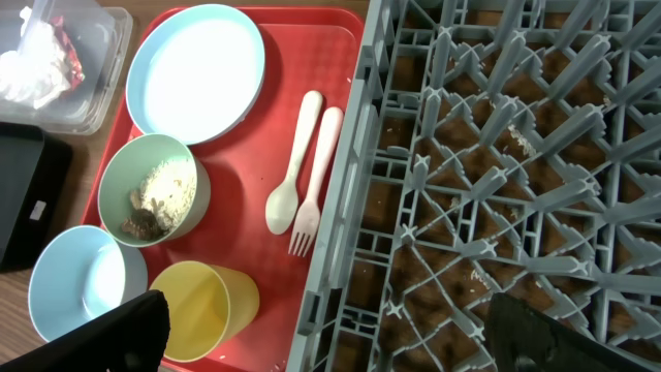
Q: Counting sideways only, which of the white spoon located at (283, 197) or the cup located at (88, 278) sits farther from the right side of the frame?
A: the cup
Q: If the gripper sweeps from the far left of the camera view to the far right, does it pass the cup located at (88, 278) before or after passing its current position?
A: before
Q: Sorting by position in the frame with the highest in the image listed first, which of the cup located at (88, 278) or the white spoon located at (283, 197) comes first?
A: the white spoon
